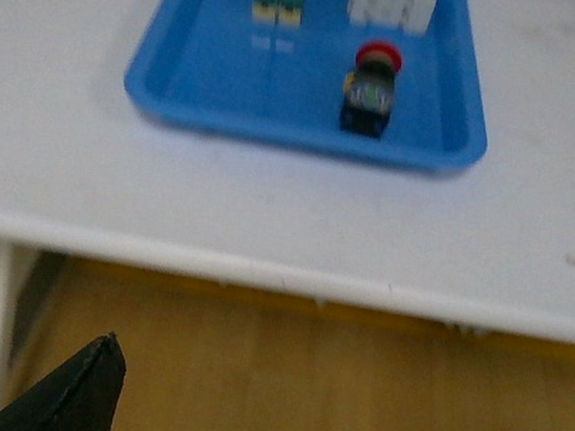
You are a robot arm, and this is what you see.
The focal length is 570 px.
How far from the camera would you say the blue tray at column 208, row 71 is? Tell me briefly.
45.8 cm, roughly.
the depth at the spot at pixel column 30, row 113? Tell me briefly.
About 40.8 cm.
What is the distance between the camera and the spot at pixel column 504, row 185? Tell me briefly.
The depth is 43.1 cm.
Compute the depth of the spot at pixel column 298, row 68 in camera coordinates. Tell me briefly.
About 47.6 cm from the camera.
the spot at pixel column 383, row 306 or the spot at pixel column 498, row 150 nearer to camera
Use a full sentence.
It looks like the spot at pixel column 383, row 306 is nearer.
Camera-to-spot at pixel column 426, row 23 range? Tell me briefly.
52.1 cm or so.
the depth at the spot at pixel column 153, row 43? Tell me briefly.
Roughly 41.6 cm.
how far apart the spot at pixel column 153, row 43 and the blue tray at column 208, row 71
Tell me briefly.
It comes to 5.5 cm.
